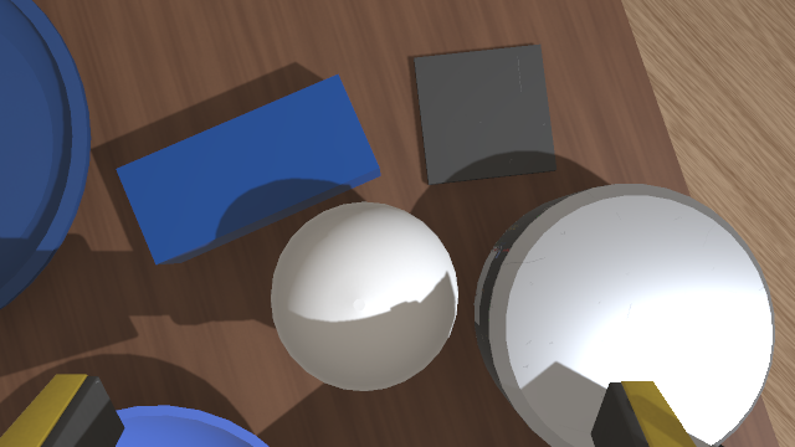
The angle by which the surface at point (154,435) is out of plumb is 47°.
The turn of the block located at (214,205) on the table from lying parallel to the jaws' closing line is 24°.
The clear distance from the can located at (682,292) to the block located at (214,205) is 4.7 centimeters.
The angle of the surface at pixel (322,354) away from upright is 53°.
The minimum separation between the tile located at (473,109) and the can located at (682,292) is 1.0 centimeters.
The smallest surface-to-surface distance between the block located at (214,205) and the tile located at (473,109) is 1.7 centimeters.
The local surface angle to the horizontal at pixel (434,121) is 0°.
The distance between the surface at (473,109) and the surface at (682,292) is 8.9 centimeters.
